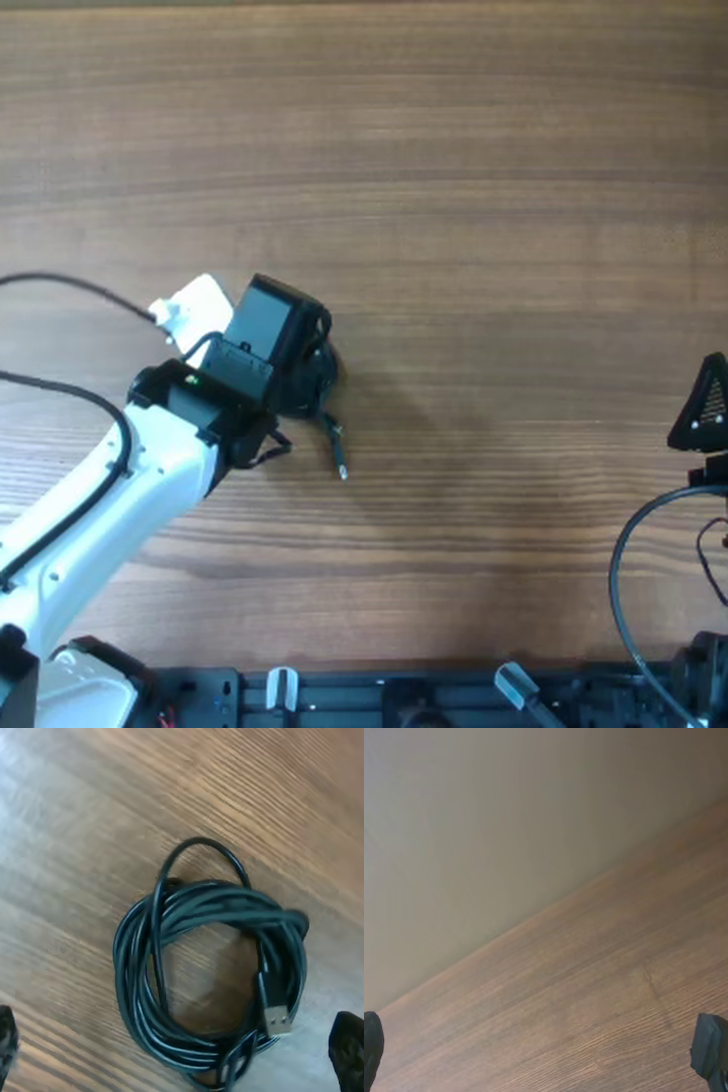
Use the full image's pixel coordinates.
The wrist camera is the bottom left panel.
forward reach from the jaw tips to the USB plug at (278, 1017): 44 millimeters
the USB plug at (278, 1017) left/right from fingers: 48 millimeters to the right
